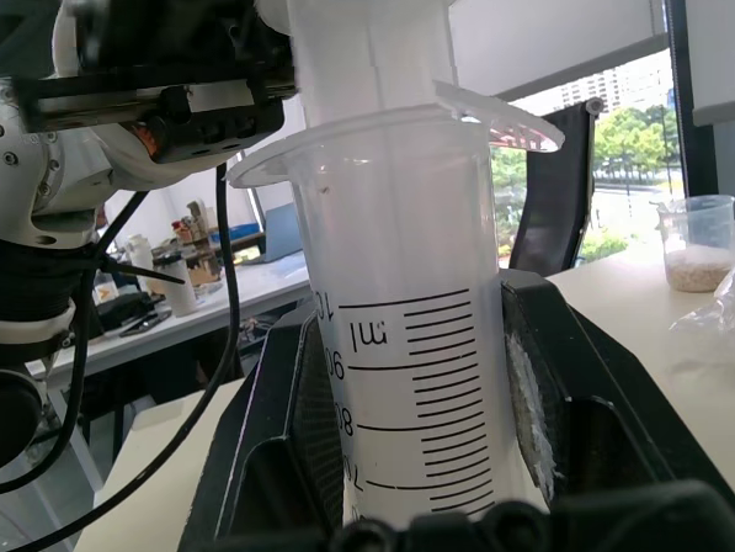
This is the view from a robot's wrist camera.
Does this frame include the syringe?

Yes

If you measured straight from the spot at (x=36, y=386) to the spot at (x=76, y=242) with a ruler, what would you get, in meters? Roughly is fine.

Approximately 0.09 m

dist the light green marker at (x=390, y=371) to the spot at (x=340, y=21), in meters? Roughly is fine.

This photo doesn't show any light green marker.

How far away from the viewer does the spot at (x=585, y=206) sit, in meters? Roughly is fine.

Approximately 0.92 m

